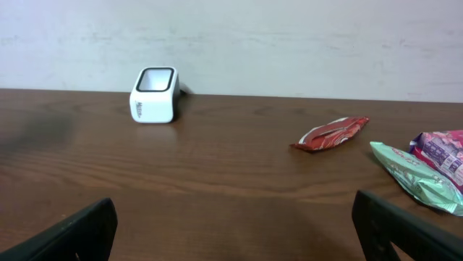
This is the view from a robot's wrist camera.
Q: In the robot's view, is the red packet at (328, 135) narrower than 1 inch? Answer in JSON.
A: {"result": false}
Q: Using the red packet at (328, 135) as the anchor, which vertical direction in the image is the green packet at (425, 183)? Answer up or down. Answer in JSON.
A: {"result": "down"}
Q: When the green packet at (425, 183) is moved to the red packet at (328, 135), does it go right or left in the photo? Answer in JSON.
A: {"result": "left"}
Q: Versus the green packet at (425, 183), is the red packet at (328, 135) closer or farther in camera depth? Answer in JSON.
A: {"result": "farther"}
